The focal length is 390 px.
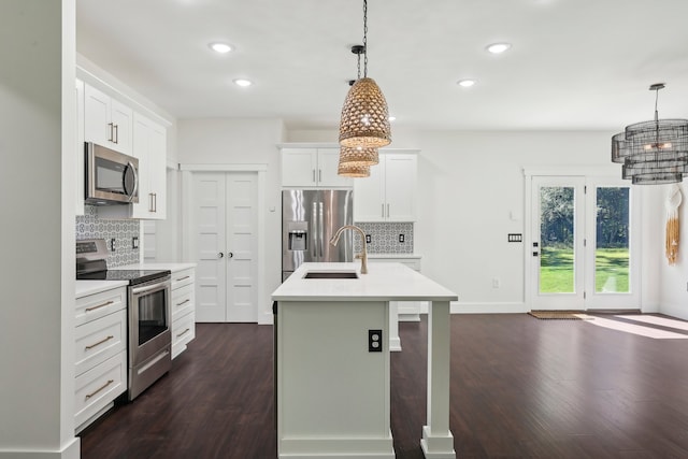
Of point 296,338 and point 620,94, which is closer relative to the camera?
point 296,338

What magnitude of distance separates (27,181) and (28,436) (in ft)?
4.09

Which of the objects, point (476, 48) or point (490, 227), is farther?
point (490, 227)

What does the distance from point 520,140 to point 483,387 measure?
4.00 meters

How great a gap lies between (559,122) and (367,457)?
16.3ft

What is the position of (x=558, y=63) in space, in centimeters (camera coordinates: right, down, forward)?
(185, -143, 340)

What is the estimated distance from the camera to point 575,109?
4.68 metres

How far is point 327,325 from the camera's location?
6.90 feet

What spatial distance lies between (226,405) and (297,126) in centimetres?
386

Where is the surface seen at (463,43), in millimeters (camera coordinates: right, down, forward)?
(922, -1430, 3031)

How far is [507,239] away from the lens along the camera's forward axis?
5.76 metres

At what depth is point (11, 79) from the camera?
193cm

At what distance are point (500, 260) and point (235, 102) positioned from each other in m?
4.19

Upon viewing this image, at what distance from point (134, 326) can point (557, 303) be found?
5.49 m

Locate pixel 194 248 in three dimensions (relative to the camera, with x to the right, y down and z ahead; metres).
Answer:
(-1.96, 0.25, 5.15)

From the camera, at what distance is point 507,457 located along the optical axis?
6.98 feet

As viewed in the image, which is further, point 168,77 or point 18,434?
point 168,77

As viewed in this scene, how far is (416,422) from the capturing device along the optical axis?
8.17ft

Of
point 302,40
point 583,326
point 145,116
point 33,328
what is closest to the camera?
point 33,328

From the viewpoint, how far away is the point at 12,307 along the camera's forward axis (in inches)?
75.3

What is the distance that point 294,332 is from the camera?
6.89ft

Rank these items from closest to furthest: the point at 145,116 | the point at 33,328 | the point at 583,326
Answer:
1. the point at 33,328
2. the point at 145,116
3. the point at 583,326

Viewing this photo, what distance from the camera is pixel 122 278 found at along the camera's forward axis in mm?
2746
